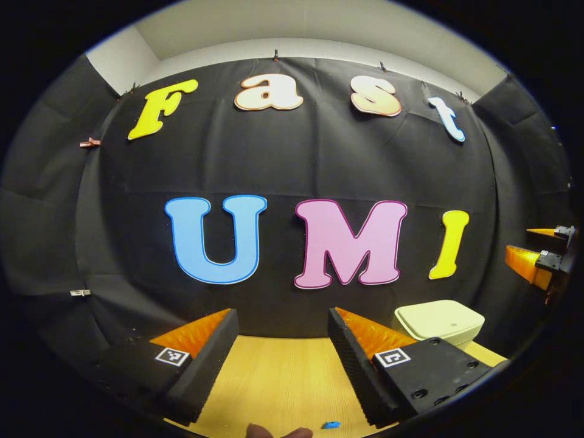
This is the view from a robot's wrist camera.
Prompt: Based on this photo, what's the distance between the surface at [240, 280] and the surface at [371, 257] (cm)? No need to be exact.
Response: About 41 cm

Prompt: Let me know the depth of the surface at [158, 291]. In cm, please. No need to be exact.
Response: About 53 cm

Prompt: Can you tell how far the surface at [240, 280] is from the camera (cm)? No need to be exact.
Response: About 55 cm

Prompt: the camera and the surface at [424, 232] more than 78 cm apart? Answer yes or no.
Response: No

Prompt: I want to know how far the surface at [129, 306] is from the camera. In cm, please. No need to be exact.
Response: About 49 cm

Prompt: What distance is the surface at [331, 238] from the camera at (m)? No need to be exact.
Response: About 0.56 m

